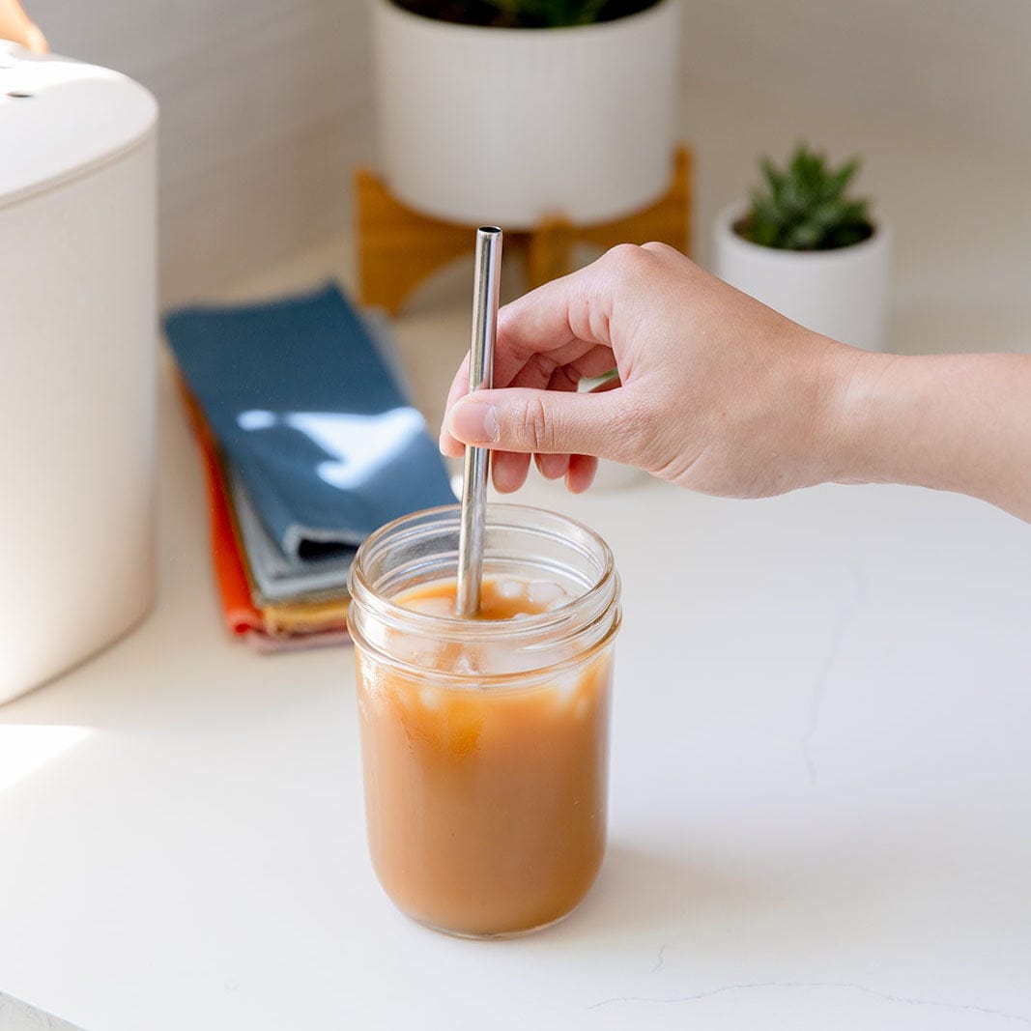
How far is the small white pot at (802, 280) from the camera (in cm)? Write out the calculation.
Opposite edges: (713, 262), (888, 291)
Actual size: about 8.3 cm
Size in pixels = sqrt((888 - 713)^2 + (291 - 262)^2) = 177 px
Focal length: about 2480 px
Distance from the camera = focal length * actual size / size in pixels = 2480 * 8.3 / 177 = 116.3 cm
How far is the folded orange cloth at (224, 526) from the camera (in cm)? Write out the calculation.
Opposite edges: (179, 391), (347, 611)
Actual size: about 11.1 cm
Size in pixels = sqrt((347 - 179)^2 + (611 - 391)^2) = 277 px
Distance from the camera = focal length * actual size / size in pixels = 2480 * 11.1 / 277 = 99.4 cm
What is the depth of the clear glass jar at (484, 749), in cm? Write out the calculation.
Opposite edges: (492, 504), (492, 939)
Actual size: about 14.0 cm
Size in pixels = 939 - 504 = 435 px
Distance from the camera = focal length * actual size / size in pixels = 2480 * 14.0 / 435 = 79.8 cm
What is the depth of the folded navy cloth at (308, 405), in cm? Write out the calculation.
Opposite edges: (226, 306), (356, 548)
Actual size: about 12.4 cm
Size in pixels = sqrt((356 - 226)^2 + (548 - 306)^2) = 275 px
Distance from the camera = focal length * actual size / size in pixels = 2480 * 12.4 / 275 = 111.8 cm
